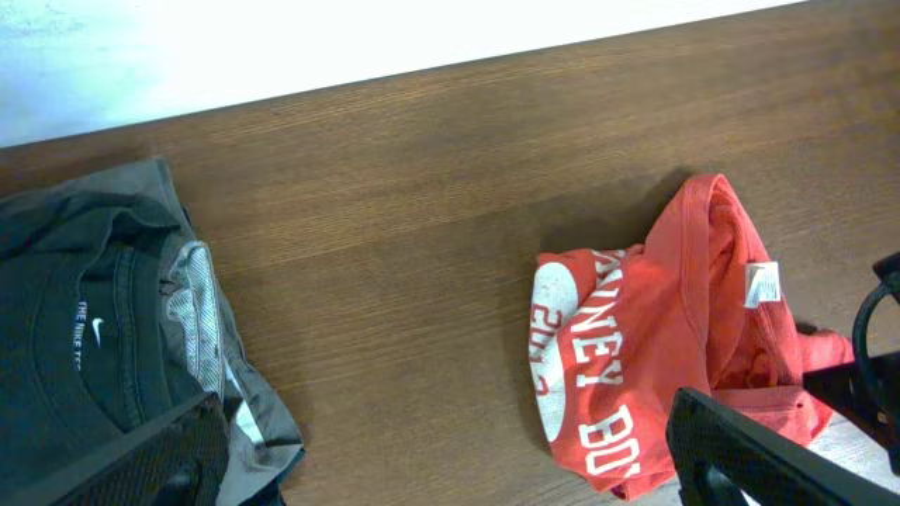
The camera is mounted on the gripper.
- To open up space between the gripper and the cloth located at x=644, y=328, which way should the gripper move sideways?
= left
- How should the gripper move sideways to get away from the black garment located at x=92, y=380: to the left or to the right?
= right
